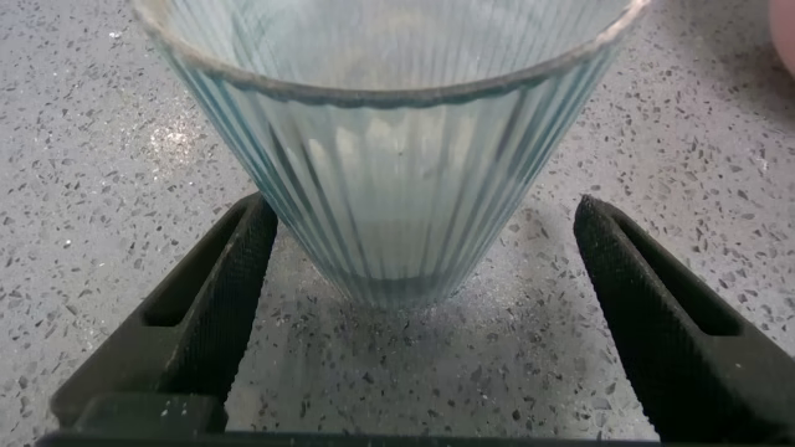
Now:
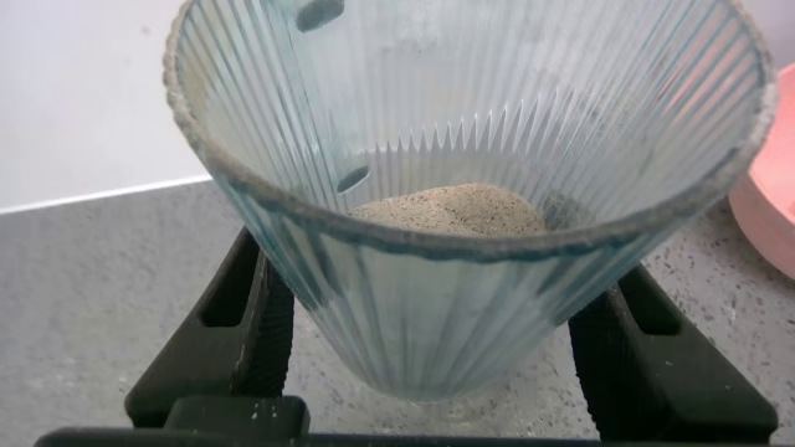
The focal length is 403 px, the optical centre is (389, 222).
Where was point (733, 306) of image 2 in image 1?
[762, 155]
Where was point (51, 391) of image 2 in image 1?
out of view
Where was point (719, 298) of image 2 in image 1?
[746, 147]
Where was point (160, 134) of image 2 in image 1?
out of view
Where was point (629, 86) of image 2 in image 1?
out of view
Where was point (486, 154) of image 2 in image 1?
out of view
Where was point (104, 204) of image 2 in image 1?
out of view
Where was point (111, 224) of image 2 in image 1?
out of view
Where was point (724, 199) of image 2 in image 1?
[739, 44]
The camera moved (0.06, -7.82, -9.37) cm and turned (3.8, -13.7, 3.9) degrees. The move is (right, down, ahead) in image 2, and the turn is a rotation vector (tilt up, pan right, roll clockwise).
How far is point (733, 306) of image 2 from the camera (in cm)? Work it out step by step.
In image 1: (762, 155)
Lens distortion: small
Corrected for the turn = (762, 155) rotated by (-3.8, 13.7, -3.9) degrees = (982, 128)
Parallax in x = 982 - 733 = 249 px
Pixels from centre = 982 - 389 = 593 px
Depth = (focal length × move right - pixels from centre × move ahead) / parallax = (403 × 0.06 - 593 × (-9.37)) / 249 = (24.18 - (-5556.41)) / 249 = 5580.59 / 249 = 22.4 cm
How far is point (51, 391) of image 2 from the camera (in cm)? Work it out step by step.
In image 1: out of view, so can't triangulate
Depth by eye ≈ 31.6 cm
